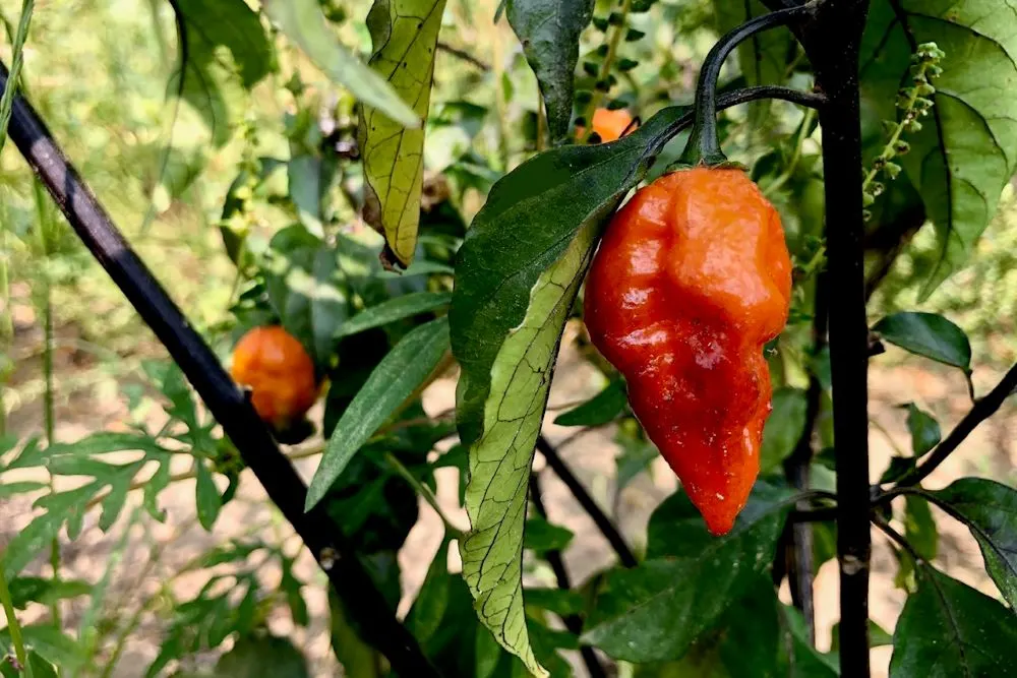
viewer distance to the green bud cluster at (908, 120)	0.242 meters
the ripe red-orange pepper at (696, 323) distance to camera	0.205 meters
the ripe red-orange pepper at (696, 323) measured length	0.061 meters
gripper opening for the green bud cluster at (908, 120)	0.007 meters
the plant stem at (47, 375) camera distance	0.340 meters
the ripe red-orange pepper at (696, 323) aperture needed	0.033 meters
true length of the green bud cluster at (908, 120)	0.038 meters
